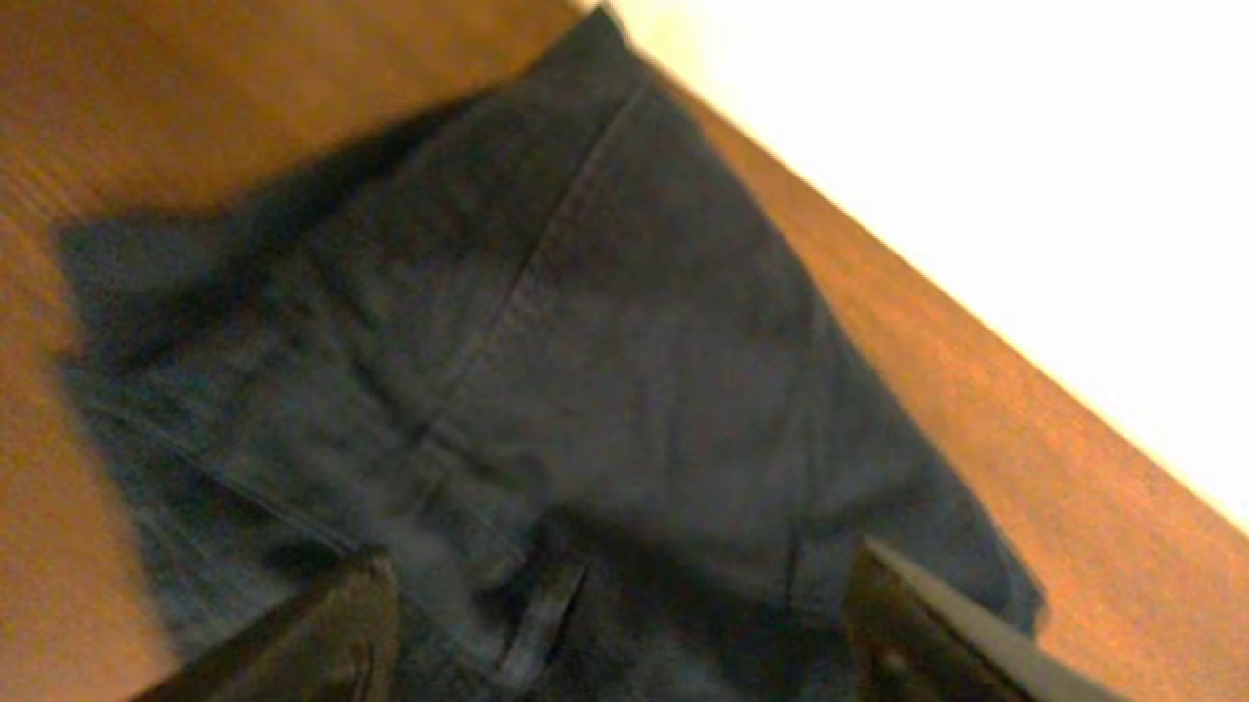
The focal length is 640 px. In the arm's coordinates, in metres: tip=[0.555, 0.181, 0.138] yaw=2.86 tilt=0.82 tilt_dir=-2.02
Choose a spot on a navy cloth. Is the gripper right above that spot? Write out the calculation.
Navy cloth: pixel (483, 357)
Going straight down, the gripper lands at: (551, 581)
Gap right in the image: about -0.032 m
Gap up in the image: about 0.085 m
Image right, in the arm's axes = (cos(yaw), sin(yaw)) = (cos(2.86), sin(2.86)) = (-0.961, 0.278)
Image up, in the arm's axes = (-sin(yaw), cos(yaw)) = (-0.278, -0.961)
Move = gap right * image right + gap up * image up = -0.032 * (-0.961, 0.278) + 0.085 * (-0.278, -0.961) = (0.007, -0.091) m
New position = tip + move = (0.555, 0.181) + (0.007, -0.091) = (0.562, 0.090) m
Distance to move = sqrt(0.007^2 + (-0.091)^2) = 0.091 m
Lined up (within 0.02 m)? 0.091 >= 0.02, so no
